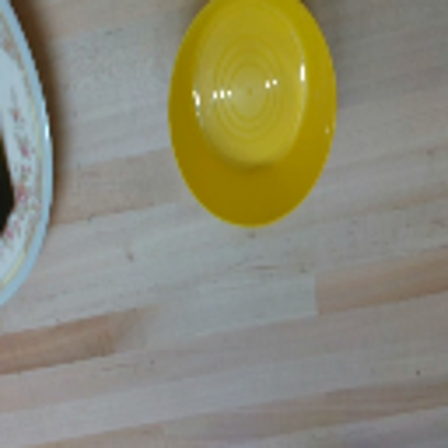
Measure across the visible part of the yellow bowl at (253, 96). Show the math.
Physical span ≈ 12.1 cm
Opposite edges: (169, 113), (334, 113)
Span in pixels = 334 − 169 = 165 px
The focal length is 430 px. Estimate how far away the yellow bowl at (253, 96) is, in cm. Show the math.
Depth = focal length × physical span / span in pixels = 430 × 12.1 / 165 = 31.5 cm
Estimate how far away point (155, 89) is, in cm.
33.2
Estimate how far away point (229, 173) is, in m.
0.346
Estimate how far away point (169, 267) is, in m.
0.379
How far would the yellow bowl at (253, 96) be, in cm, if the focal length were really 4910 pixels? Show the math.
Depth = focal length × physical span / span in pixels = 4910 × 12.1 / 165 = 360.1 cm
